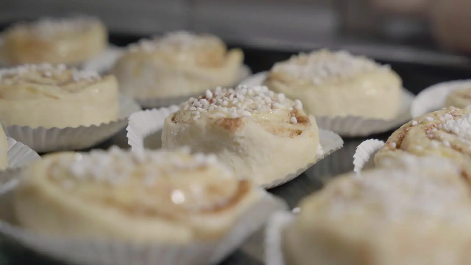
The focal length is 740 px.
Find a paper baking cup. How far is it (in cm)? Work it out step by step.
Position in the image: (156, 126)
Edges: (128, 126), (339, 148)
Span in the image = √((339 - 128)² + (148 - 126)²) = 212 px
Physical span ≈ 10.1 cm
Depth = focal length × physical span / span in the image = 740 × 10.1 / 212 = 35.3 cm
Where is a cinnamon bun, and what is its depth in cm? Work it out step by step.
Position in the image: (133, 196)
Edges: (16, 194), (259, 198)
Span in the image = √((259 - 16)² + (198 - 194)²) = 243 px
Physical span ≈ 7.9 cm
Depth = focal length × physical span / span in the image = 740 × 7.9 / 243 = 24.1 cm
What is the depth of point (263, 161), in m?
0.308
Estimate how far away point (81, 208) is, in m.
0.235
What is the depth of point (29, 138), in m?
0.347
